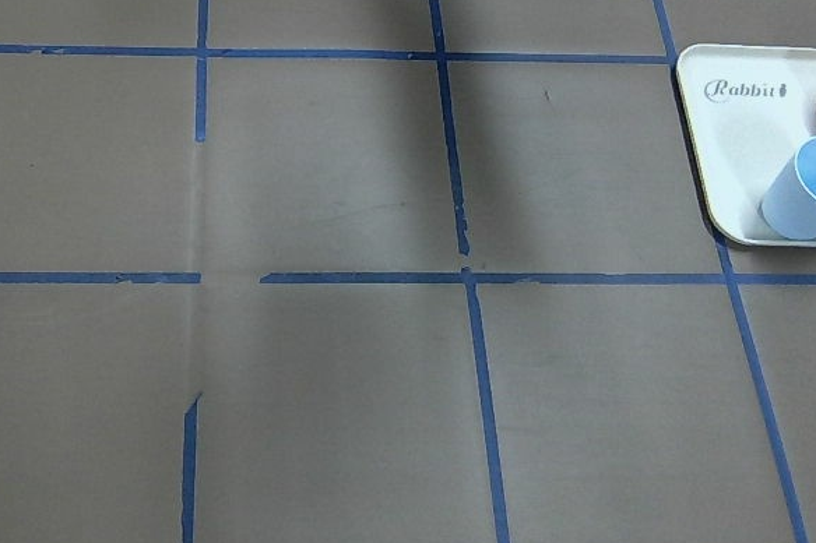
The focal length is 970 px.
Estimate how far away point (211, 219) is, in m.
0.88
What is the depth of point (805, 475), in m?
0.79
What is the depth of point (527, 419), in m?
0.80
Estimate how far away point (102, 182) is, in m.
0.90
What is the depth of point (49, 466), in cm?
76.7
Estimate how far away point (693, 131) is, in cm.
94.3
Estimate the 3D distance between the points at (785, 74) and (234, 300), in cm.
60.8
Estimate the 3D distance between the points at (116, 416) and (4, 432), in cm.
8.9
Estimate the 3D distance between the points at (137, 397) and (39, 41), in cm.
37.2
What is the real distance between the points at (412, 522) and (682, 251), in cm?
35.0
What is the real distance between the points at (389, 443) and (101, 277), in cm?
28.0
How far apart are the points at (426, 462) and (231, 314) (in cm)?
20.1
